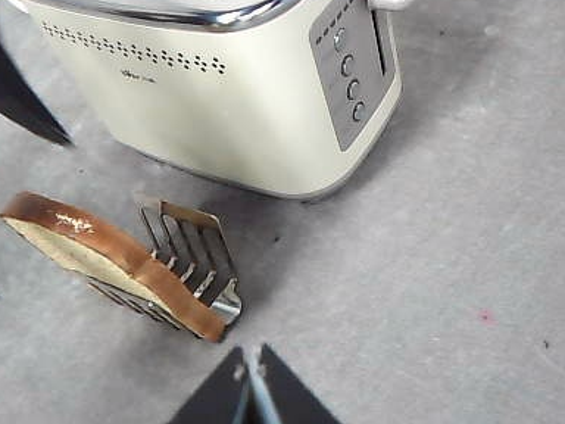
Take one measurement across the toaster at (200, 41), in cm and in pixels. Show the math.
Real size: about 24.6 cm
Edge pixels: (50, 41), (393, 41)
Apparent size = 393 - 50 = 343 px
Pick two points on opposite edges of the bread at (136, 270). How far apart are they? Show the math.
Real size: about 13.8 cm
Edge pixels: (8, 204), (209, 308)
Apparent size = sqrt((209 - 8)^2 + (308 - 204)^2) = 226 px
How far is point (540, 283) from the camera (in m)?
0.410
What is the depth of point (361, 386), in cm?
40.7
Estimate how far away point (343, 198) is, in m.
0.495
